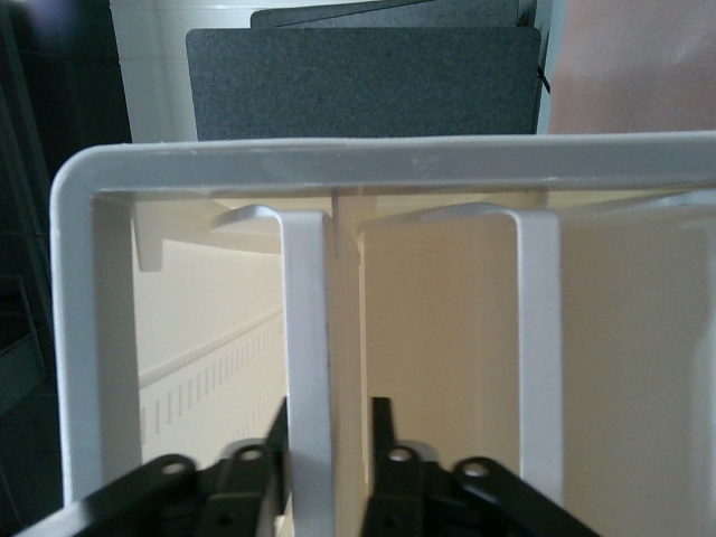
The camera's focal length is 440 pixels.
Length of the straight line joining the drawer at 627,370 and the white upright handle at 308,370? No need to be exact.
13 cm.
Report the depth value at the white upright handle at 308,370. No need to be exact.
12 cm.
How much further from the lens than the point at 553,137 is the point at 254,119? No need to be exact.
230 cm.
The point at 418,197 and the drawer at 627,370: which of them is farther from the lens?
The drawer at 627,370.
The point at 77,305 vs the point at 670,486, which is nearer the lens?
The point at 77,305.
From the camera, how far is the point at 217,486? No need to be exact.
11 cm.
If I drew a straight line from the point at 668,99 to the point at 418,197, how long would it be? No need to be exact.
28 cm.
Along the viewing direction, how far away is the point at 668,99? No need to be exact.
30 cm.
